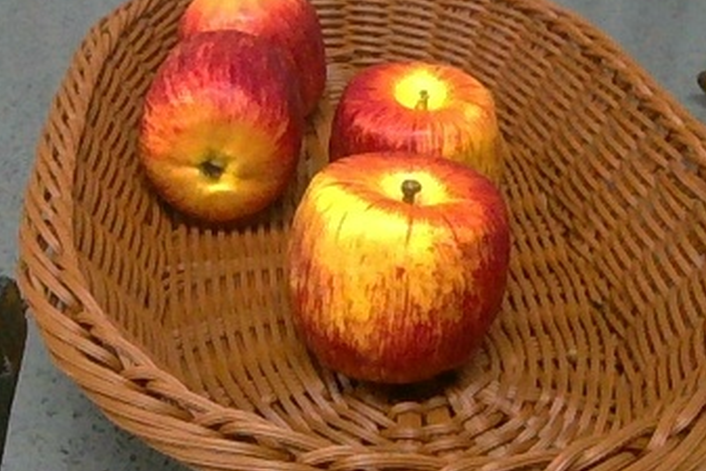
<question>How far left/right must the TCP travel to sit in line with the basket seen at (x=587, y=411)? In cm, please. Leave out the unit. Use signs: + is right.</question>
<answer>8.6</answer>
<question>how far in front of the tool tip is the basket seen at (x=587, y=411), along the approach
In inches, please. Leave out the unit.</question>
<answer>4.0</answer>
